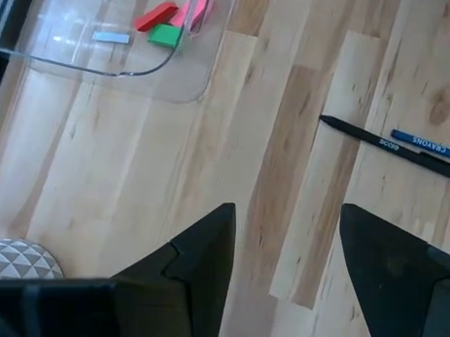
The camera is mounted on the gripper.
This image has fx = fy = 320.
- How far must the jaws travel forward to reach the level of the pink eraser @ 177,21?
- approximately 27.3 cm
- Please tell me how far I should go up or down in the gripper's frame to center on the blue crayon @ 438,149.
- down 3.1 cm
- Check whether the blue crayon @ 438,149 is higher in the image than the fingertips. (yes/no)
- yes
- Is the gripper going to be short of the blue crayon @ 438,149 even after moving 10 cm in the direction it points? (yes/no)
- yes
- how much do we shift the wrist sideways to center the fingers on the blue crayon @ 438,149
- right 15.3 cm
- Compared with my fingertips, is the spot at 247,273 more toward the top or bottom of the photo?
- bottom
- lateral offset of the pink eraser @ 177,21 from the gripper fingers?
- left 10.5 cm
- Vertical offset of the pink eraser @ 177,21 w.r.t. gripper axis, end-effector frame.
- up 8.5 cm
